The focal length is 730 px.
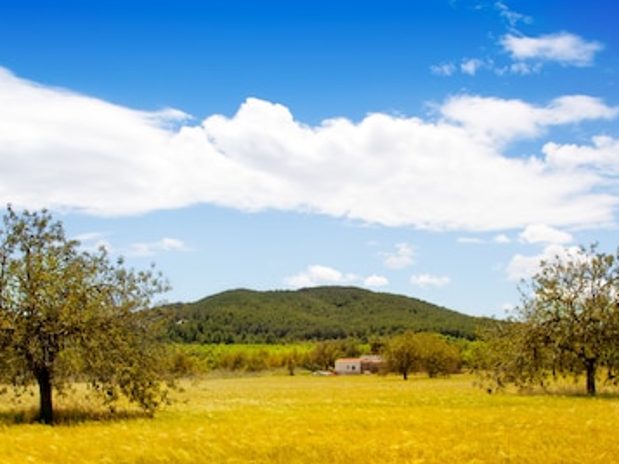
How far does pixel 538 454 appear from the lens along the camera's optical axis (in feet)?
37.0

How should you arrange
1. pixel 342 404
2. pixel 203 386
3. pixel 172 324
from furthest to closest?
1. pixel 203 386
2. pixel 342 404
3. pixel 172 324

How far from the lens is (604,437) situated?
1420cm

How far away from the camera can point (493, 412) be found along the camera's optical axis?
23.7 metres

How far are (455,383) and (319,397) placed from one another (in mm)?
28417

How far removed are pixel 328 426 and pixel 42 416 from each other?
10660 mm

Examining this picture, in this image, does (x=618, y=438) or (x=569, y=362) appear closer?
(x=618, y=438)

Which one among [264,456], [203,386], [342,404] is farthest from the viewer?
[203,386]

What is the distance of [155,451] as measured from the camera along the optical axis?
39.7 ft

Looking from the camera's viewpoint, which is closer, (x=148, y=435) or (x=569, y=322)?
(x=148, y=435)

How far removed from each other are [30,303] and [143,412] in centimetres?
596

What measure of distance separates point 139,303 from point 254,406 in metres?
8.27

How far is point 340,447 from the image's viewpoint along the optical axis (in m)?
12.6

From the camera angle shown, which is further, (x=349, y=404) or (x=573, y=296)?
(x=573, y=296)

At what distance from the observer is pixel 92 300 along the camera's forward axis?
2405 cm

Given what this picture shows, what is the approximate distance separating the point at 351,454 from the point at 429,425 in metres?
7.41

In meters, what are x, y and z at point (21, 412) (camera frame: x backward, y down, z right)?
(-25.64, 6.43, -10.18)

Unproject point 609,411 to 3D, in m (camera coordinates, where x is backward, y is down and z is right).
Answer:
(-24.08, 6.07, 10.13)

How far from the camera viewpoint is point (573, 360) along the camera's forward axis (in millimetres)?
38987

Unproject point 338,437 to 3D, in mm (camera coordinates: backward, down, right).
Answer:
(-14544, 4174, 599)

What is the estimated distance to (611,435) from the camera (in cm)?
1462

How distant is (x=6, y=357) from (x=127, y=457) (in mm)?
13782

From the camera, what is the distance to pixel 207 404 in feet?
110
